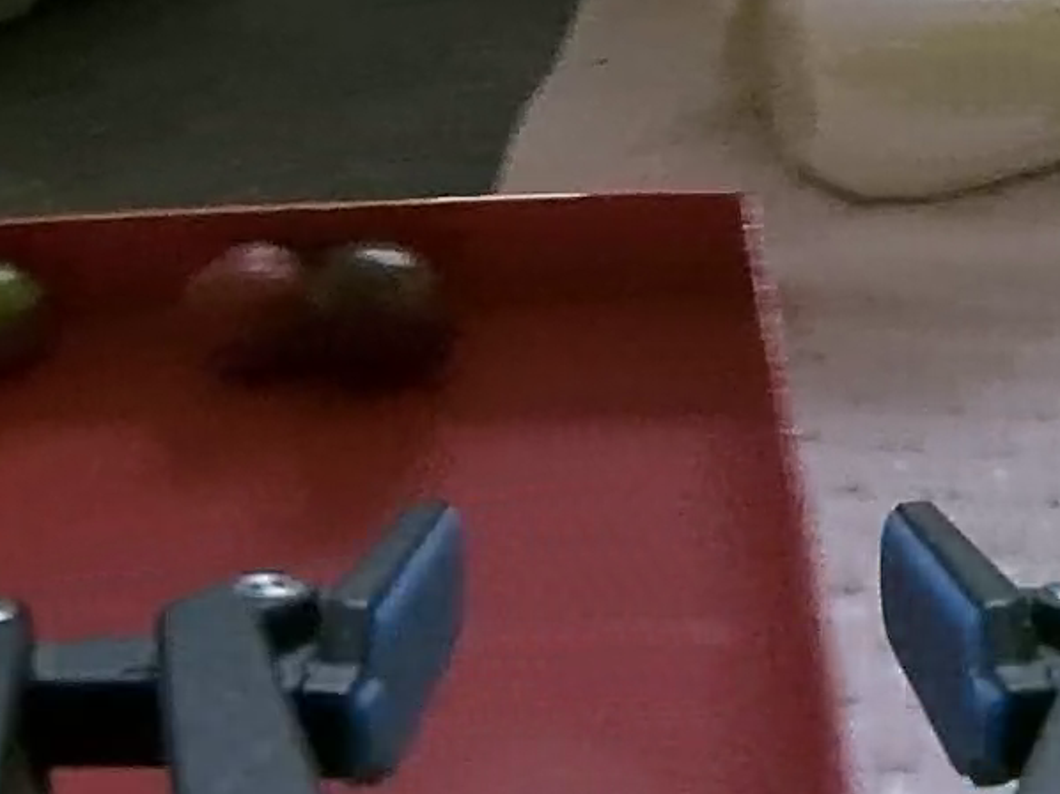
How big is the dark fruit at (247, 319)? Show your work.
True span ≈ 3.3 cm
Edge pixels: (240, 245), (253, 376)
Span in the image = √((253 - 240)² + (376 - 245)²) = 132 px
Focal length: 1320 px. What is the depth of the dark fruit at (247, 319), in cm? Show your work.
Distance from the camera = focal length × true span / span in the image = 1320 × 3.3 / 132 = 33.0 cm
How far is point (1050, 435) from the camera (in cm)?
31.8
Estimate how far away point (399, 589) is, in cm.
11.8
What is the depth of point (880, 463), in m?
0.31
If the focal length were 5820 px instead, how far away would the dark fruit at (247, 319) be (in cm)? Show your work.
Distance from the camera = focal length × true span / span in the image = 5820 × 3.3 / 132 = 145.5 cm
